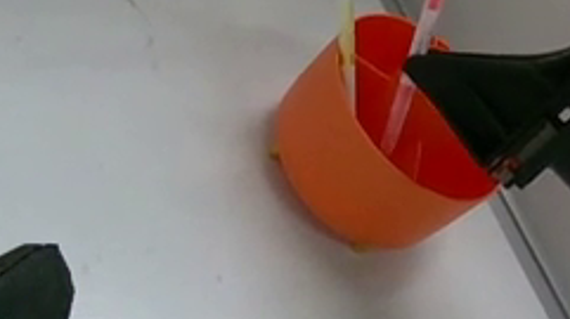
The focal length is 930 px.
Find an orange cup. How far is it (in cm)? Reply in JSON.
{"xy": [370, 197], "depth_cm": 58.8}
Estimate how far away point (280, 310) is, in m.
0.57
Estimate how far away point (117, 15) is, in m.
0.62
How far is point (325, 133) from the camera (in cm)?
58.8
